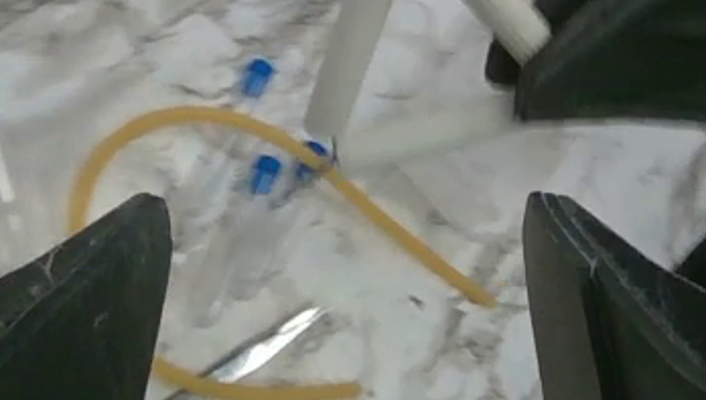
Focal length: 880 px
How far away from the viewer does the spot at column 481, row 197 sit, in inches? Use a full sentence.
Along the camera's viewing axis, the spot at column 481, row 197 is 19.8in out.

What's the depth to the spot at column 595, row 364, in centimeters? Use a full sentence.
The z-distance from the camera to the spot at column 595, row 364 is 10.3cm.

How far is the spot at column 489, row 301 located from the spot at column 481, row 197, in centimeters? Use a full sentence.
The spot at column 481, row 197 lies at a distance from the spot at column 489, row 301 of about 5.8cm.

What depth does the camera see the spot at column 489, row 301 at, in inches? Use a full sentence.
Looking through the camera, the spot at column 489, row 301 is about 19.4in away.

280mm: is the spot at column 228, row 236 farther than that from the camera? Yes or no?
yes

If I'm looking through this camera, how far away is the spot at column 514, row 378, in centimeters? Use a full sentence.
The distance between the lens and the spot at column 514, row 378 is 49.7cm.

